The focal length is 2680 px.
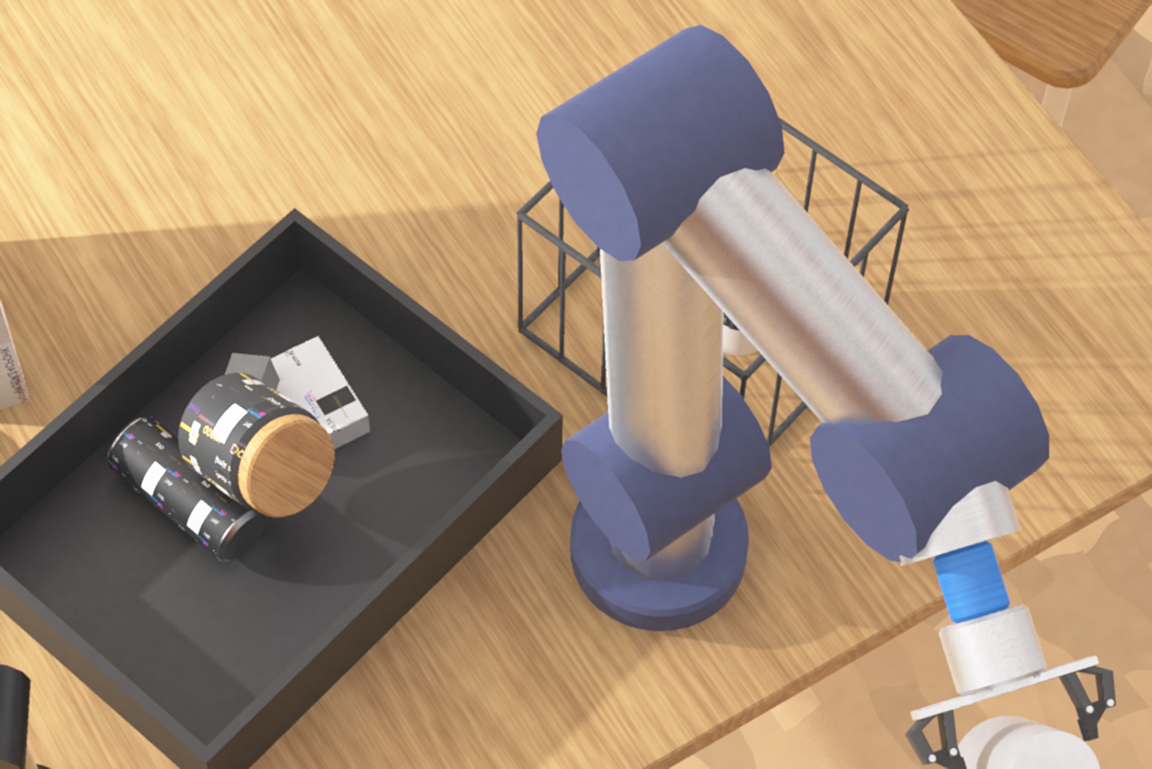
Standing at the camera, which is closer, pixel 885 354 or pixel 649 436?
pixel 885 354

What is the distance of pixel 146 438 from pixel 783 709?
1159 mm

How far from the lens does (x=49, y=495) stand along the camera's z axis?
218.7 cm

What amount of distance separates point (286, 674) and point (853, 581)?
18.31 inches

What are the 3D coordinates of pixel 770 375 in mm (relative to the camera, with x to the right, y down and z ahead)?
(164, -7, 2258)

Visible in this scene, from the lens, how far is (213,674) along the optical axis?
2109 mm

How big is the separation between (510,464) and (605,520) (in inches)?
4.64

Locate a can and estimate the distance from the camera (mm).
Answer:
[183, 490], 2134 mm

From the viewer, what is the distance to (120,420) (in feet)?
7.250

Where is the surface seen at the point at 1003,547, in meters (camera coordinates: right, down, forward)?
(0.347, 0.132, 2.179)

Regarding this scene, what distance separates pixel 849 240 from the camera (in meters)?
2.224

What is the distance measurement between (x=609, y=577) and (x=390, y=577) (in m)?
0.177

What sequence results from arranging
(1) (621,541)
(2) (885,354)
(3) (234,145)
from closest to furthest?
(2) (885,354), (1) (621,541), (3) (234,145)

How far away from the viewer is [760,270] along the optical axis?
1712mm

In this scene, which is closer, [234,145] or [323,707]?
[323,707]

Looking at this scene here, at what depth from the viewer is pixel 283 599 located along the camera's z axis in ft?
7.030

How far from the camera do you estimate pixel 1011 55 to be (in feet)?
9.904

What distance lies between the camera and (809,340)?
5.676ft
